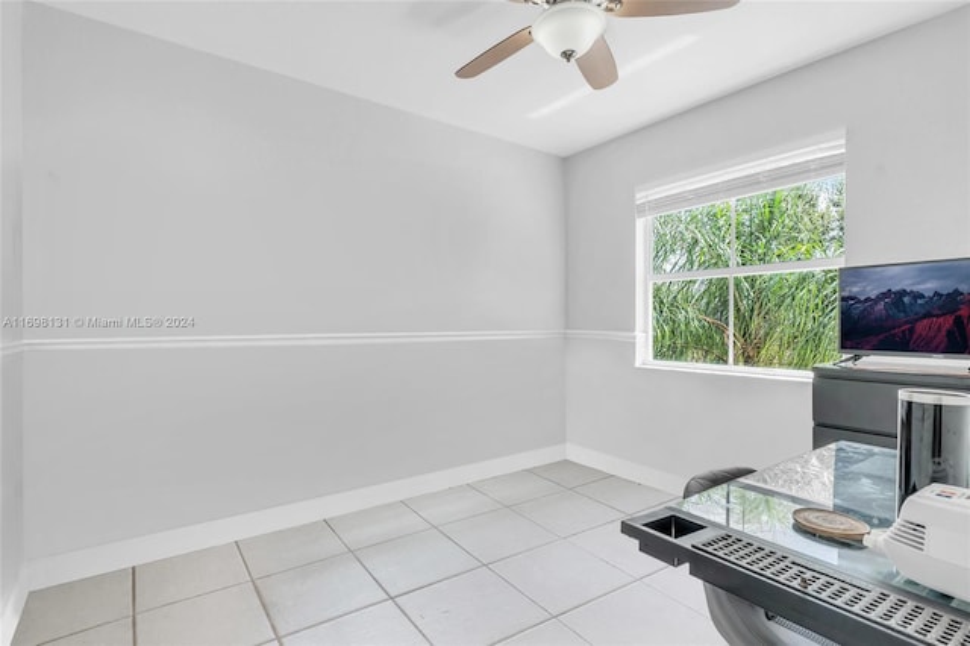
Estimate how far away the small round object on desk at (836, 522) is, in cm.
85.5
